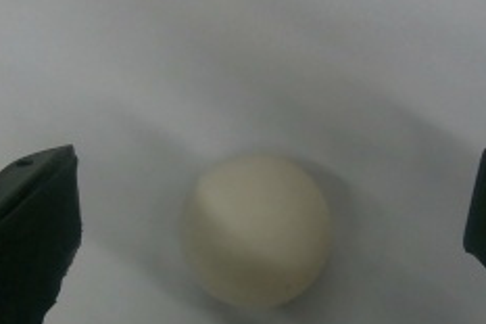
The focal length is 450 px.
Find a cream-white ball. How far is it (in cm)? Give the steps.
Pixel: (255, 233)
Opposite edges: (256, 155), (256, 306)
Size in the image = 306 - 155 = 151 px
True size ~ 4.4 cm
Distance = focal length * true size / size in the image = 450 * 4.4 / 151 = 13.1 cm
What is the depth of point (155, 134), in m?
0.146
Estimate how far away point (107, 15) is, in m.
0.156
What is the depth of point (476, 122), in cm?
14.6
